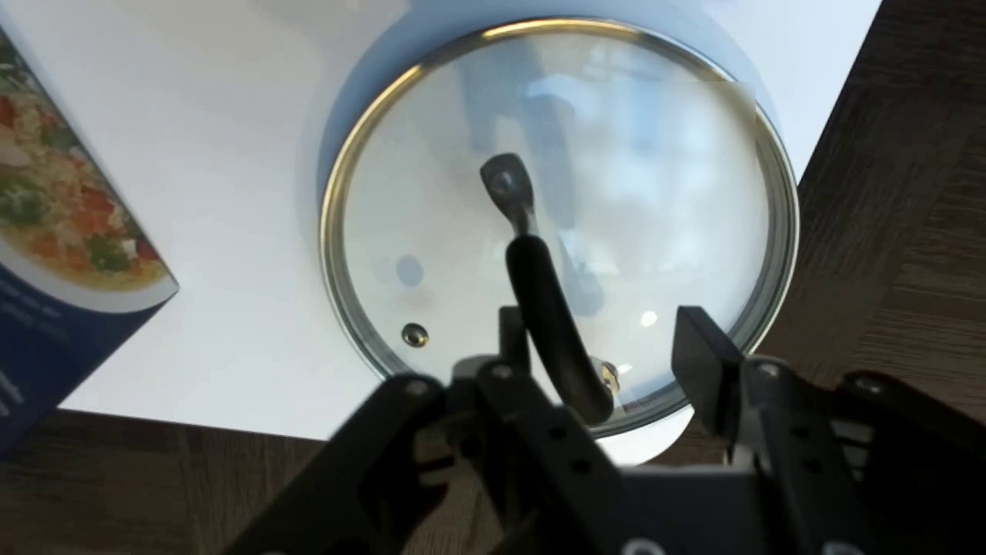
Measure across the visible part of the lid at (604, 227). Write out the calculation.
Actual span ≈ 16.0 cm
Edge pixels: (339, 155), (789, 278)
Apparent span = sqrt((789 - 339)^2 + (278 - 155)^2) = 467 px
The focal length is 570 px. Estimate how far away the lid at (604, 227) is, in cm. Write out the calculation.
Distance = focal length * actual span / apparent span = 570 * 16.0 / 467 = 19.5 cm
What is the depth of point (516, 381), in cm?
12.1
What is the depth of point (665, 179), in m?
0.18
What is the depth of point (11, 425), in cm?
14.9
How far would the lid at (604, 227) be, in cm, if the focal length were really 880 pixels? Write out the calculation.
Distance = focal length * actual span / apparent span = 880 * 16.0 / 467 = 30.1 cm
